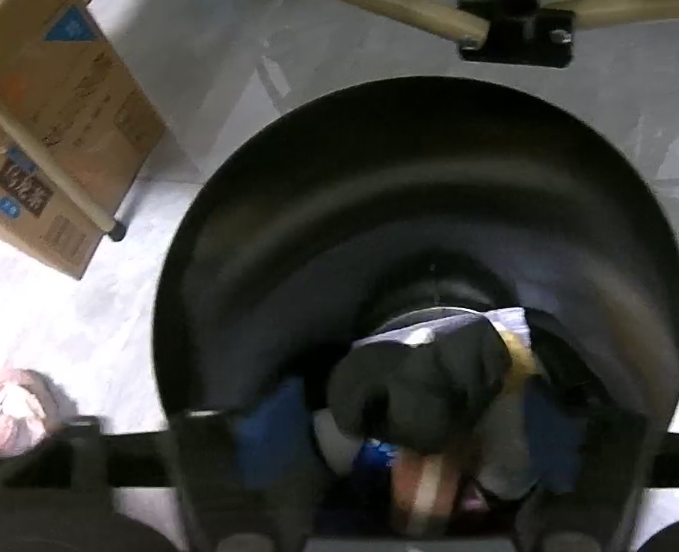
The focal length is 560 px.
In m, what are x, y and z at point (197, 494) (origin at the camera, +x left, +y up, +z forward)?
(0.020, -0.029, 0.070)

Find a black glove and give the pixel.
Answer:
[425,396]

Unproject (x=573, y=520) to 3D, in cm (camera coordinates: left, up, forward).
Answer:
(-2.7, -3.0, 5.9)

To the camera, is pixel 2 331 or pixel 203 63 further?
pixel 203 63

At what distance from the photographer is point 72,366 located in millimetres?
551

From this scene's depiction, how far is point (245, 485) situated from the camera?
7.2cm

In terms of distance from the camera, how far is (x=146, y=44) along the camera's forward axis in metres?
0.737

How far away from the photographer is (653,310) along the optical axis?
210 mm

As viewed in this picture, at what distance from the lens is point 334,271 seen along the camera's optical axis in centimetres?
36.2

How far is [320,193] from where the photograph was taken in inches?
11.71

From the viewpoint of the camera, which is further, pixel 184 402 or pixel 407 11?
pixel 184 402

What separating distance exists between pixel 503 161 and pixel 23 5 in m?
0.430

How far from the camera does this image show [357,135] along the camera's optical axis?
0.275 m

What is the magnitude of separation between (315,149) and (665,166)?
411 millimetres

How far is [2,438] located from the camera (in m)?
0.421

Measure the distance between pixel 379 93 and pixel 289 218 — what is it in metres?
0.084

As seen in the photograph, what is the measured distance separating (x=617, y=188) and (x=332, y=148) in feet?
0.461
